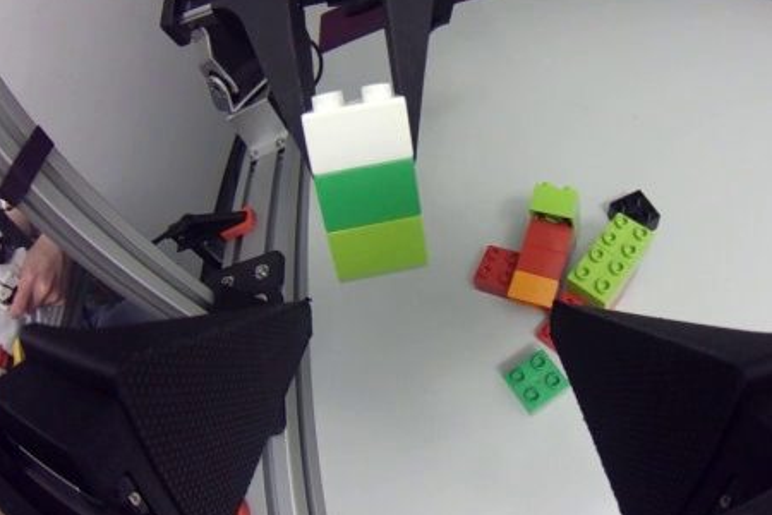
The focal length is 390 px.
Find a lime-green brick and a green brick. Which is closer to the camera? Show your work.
Lime-green brick: pixel (597, 278), depth ≈ 22.5 cm
Green brick: pixel (379, 248), depth ≈ 12.5 cm
Depths: 12.5 < 22.5
Closer to the camera: green brick
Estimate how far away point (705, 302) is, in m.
0.23
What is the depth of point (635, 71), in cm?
40.8
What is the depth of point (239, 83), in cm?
38.7
